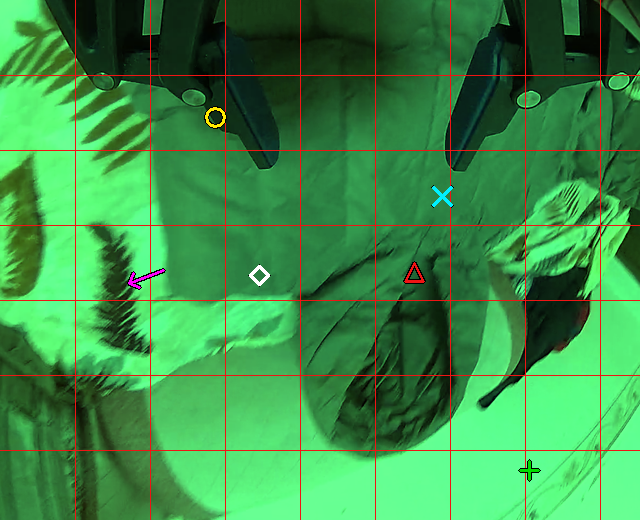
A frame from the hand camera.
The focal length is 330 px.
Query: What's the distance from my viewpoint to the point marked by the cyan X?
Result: Around 0.32 meters.
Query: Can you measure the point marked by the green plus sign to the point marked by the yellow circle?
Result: Around 0.93 meters, point to point.
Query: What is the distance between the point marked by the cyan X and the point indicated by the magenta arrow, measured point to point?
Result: That's roughly 0.32 meters.
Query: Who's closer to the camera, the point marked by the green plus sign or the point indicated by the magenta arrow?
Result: I'd say the point indicated by the magenta arrow.
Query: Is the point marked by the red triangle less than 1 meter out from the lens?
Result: yes
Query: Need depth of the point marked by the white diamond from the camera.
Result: Roughly 0.27 meters from the viewpoint.
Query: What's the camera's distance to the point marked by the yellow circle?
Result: The depth is 0.08 meters.
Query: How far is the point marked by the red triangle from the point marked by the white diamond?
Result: The distance is about 0.26 meters.
